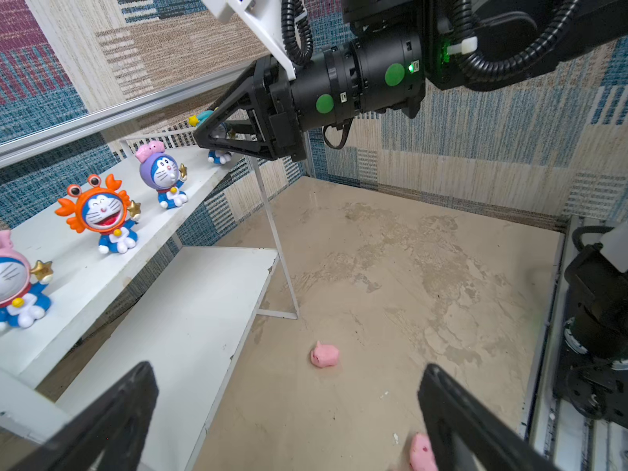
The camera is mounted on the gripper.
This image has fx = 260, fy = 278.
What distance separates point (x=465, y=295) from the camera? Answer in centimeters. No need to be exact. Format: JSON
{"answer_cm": 51}
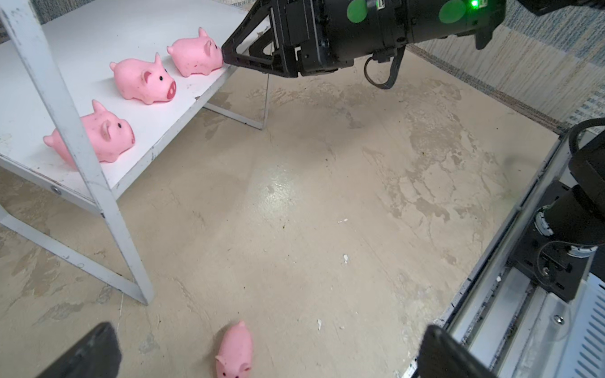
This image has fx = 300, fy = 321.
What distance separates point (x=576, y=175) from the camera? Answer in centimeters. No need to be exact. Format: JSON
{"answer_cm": 38}
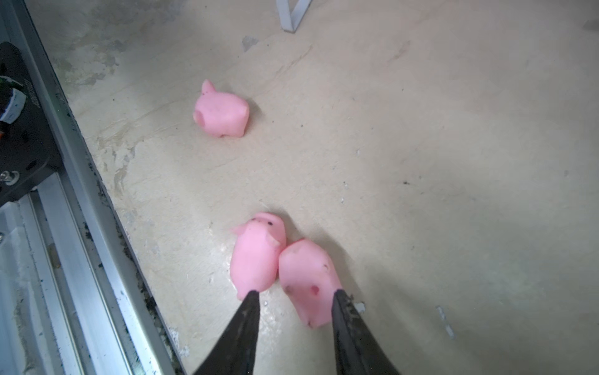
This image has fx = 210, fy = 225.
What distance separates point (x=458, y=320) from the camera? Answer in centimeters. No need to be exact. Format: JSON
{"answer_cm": 12}
